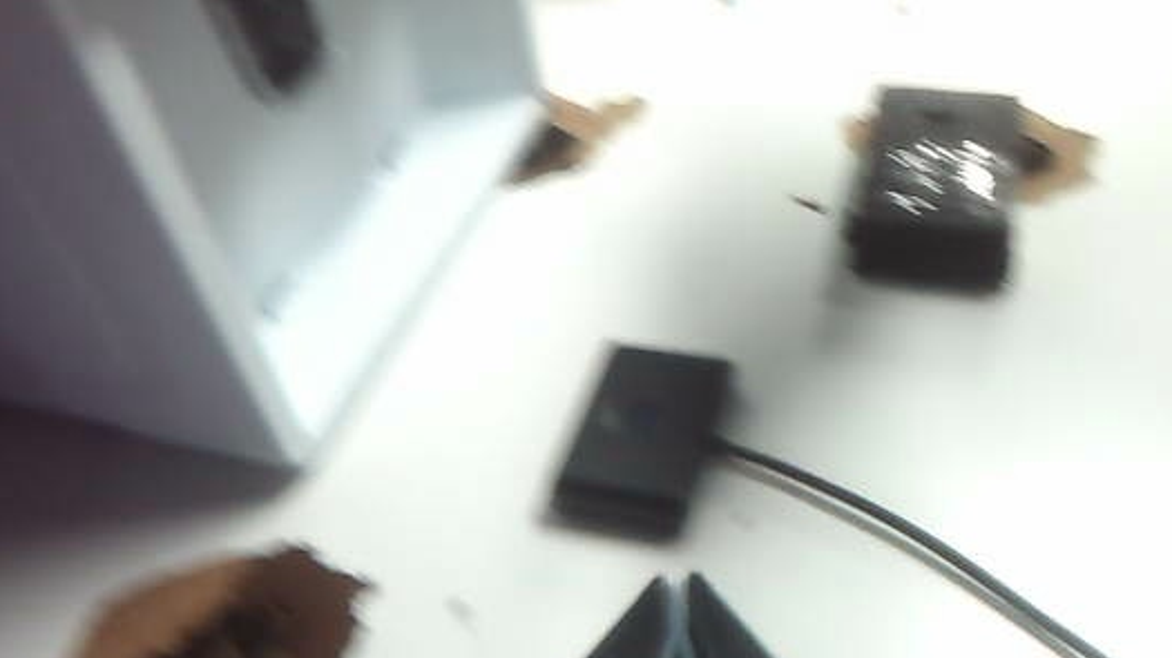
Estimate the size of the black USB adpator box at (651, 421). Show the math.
True span ≈ 6.7 cm
Edge pixels: (609, 525), (679, 354)
Apparent span = √((679 − 609)² + (525 − 354)²) = 185 px
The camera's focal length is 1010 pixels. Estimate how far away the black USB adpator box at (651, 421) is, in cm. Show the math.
Depth = focal length × true span ÷ apparent span = 1010 × 6.7 ÷ 185 = 36.6 cm
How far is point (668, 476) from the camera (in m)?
0.339
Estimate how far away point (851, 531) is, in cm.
34.4
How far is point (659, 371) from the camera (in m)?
0.365
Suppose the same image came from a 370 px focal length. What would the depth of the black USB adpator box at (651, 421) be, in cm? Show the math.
Depth = focal length × true span ÷ apparent span = 370 × 6.7 ÷ 185 = 13.4 cm
